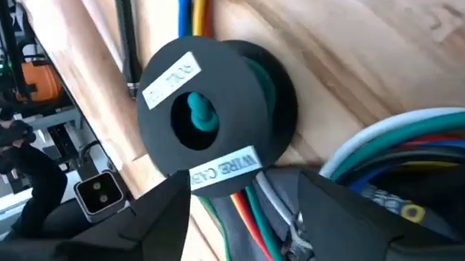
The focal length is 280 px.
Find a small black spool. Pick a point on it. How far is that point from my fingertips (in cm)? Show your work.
Where the fingertips would meet: pixel (248, 178), depth ≈ 10.9 cm
Small black spool: pixel (182, 146), depth ≈ 12.3 cm
Ahead = object depth − fingertip depth = 12.3 − 10.9 = 1.4 cm
Right of the fingertips ≈ -2.7 cm
Down from the fingertips ≈ -1.2 cm
Straight-line distance = √(ahead² + right² + down²) = √(1.4² + (-2.7)² + (-1.2)²) = 3.3 cm
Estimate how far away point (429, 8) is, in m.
0.079
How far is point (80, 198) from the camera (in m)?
0.318
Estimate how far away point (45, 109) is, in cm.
281.5
